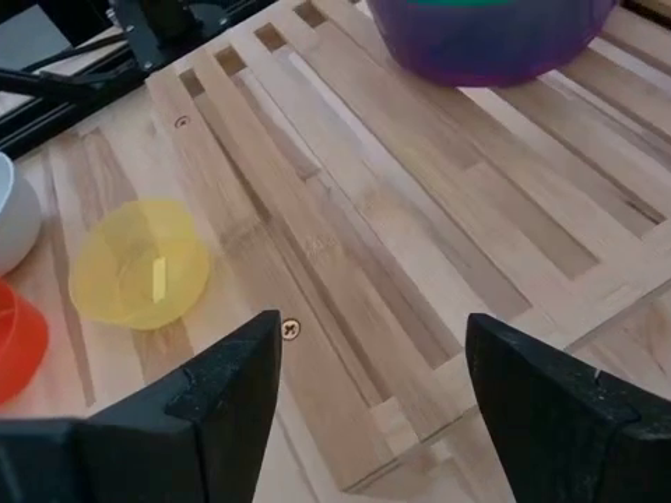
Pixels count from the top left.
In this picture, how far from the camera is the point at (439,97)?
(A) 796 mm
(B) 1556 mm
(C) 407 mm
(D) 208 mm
(D) 208 mm
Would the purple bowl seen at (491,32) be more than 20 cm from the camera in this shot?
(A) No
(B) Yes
(A) No
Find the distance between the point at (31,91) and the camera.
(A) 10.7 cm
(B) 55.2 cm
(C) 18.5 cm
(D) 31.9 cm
(B) 55.2 cm
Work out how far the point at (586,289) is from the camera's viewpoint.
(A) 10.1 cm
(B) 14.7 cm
(B) 14.7 cm
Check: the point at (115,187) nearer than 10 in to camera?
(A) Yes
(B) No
(B) No
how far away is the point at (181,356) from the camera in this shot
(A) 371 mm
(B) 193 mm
(A) 371 mm
